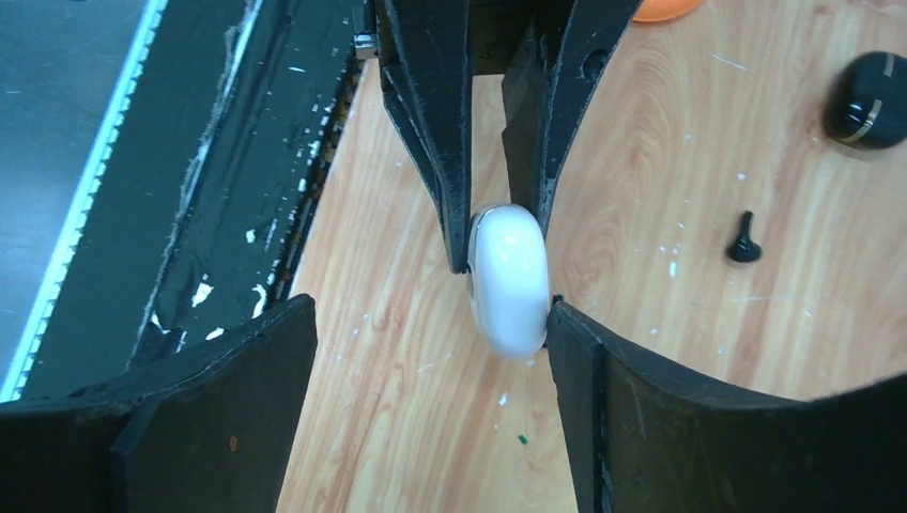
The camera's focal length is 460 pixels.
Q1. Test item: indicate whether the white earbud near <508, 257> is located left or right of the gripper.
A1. right

